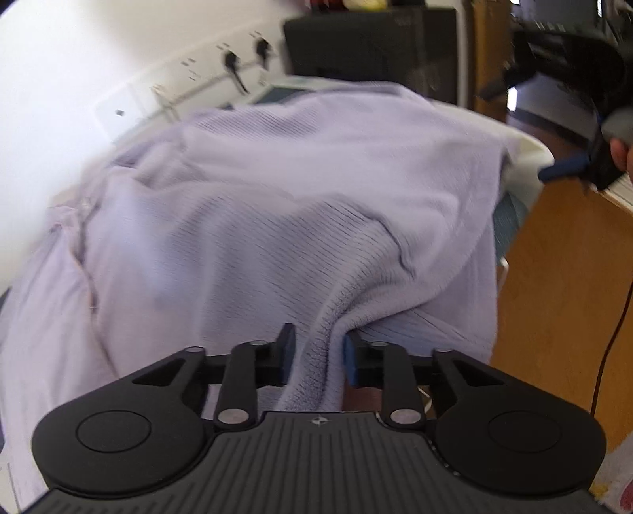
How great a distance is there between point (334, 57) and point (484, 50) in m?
1.052

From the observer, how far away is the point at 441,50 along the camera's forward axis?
0.485 meters

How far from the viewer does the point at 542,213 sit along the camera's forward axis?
1.140 meters

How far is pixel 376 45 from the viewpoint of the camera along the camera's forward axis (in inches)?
15.86

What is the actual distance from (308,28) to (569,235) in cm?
139.5

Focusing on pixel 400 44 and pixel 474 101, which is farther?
pixel 474 101

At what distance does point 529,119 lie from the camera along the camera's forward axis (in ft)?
5.122

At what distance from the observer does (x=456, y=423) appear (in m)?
0.053

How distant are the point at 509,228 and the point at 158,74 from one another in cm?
61.8

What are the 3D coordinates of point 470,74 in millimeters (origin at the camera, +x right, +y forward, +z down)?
(743, 1094, -907)

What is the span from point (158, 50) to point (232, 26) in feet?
0.552

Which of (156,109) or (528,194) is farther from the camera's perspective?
(156,109)

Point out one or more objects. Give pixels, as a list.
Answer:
- lilac knitted garment (276, 189)

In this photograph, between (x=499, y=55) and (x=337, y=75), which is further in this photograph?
(x=499, y=55)

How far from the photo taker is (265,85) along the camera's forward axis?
578 mm

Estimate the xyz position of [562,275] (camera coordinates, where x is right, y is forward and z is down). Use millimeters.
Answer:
(1038, 937, 65)

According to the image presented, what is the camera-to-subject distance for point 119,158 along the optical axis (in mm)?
423

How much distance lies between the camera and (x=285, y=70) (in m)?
0.599
